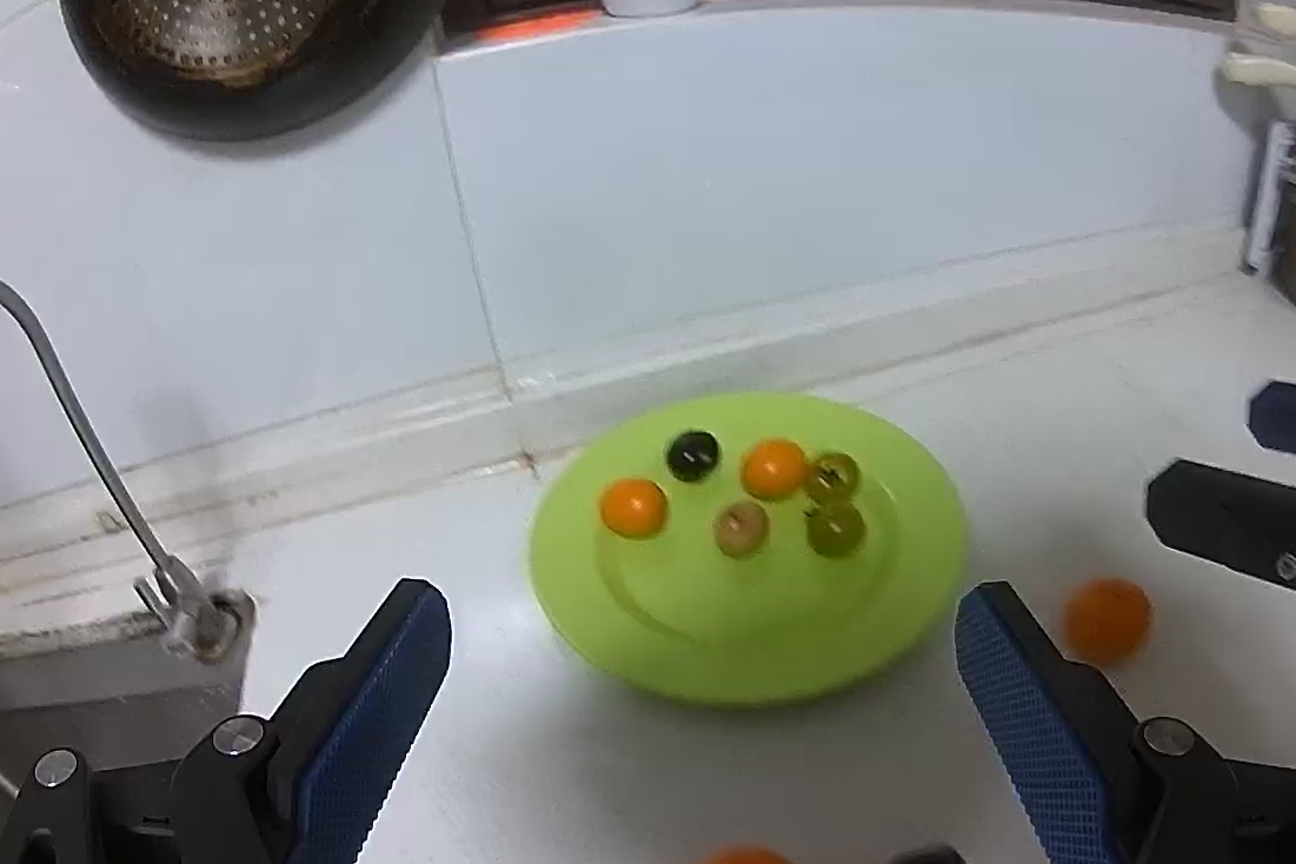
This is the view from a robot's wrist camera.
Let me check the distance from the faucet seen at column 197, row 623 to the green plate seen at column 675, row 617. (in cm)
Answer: 27.2 cm
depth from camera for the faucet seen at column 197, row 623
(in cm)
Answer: 32.0 cm
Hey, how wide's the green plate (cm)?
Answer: 21.2 cm
